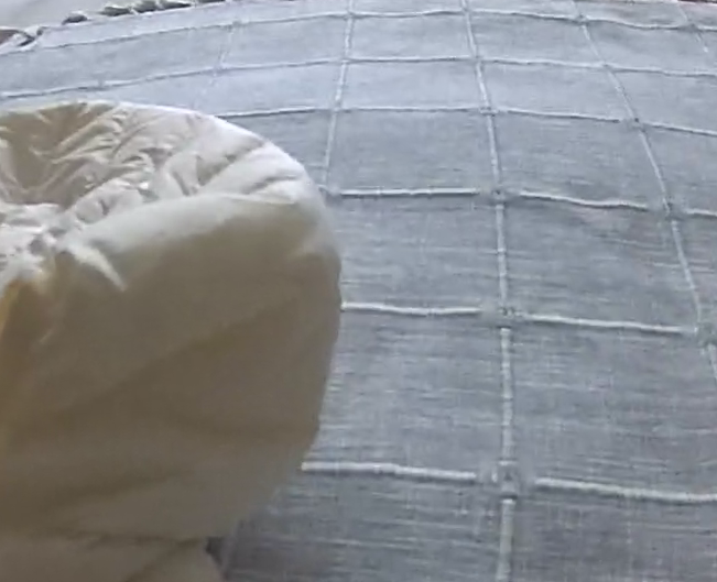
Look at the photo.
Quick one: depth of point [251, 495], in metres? Approximately 0.195 m
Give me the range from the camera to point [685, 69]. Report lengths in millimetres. Approximately 426 mm
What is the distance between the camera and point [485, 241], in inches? Approximately 12.3 in
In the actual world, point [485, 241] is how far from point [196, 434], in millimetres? Approximately 160 mm
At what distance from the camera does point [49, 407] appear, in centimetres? Approximately 17.7 cm
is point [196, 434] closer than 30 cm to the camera Yes
